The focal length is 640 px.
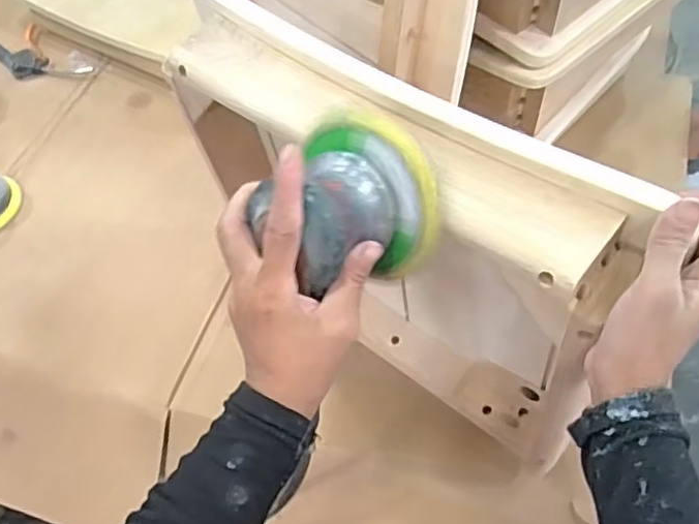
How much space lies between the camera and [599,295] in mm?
367

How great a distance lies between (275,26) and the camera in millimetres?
500

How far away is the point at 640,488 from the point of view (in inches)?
12.88

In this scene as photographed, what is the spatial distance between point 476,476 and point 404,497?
8.2 cm

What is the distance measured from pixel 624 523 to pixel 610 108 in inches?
31.27

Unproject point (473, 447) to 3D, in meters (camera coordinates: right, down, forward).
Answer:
(0.130, 0.195, 0.662)

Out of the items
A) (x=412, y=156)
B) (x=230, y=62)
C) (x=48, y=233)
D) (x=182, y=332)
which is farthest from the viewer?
(x=48, y=233)

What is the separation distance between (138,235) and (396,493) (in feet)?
1.609

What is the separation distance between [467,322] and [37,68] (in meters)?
0.875

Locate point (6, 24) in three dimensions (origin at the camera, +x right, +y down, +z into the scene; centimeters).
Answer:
(-59.5, -41.1, 114.8)

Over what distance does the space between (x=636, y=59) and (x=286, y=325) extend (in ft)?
3.013

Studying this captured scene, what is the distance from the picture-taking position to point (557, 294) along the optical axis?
361 millimetres

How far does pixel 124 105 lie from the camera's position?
104.1 centimetres

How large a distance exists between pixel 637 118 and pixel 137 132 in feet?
2.485

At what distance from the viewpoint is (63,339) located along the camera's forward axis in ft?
2.582

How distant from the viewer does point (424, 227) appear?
39.3cm

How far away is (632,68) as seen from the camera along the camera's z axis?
1.029 m

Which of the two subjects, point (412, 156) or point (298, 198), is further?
point (412, 156)

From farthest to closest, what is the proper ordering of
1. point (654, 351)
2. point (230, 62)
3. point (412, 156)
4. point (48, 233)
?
point (48, 233) → point (230, 62) → point (412, 156) → point (654, 351)

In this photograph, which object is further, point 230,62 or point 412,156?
point 230,62

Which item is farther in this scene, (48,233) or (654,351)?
(48,233)

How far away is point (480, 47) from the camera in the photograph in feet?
2.285

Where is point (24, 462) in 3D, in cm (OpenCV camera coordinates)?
(-41.6, 25.7, 81.5)
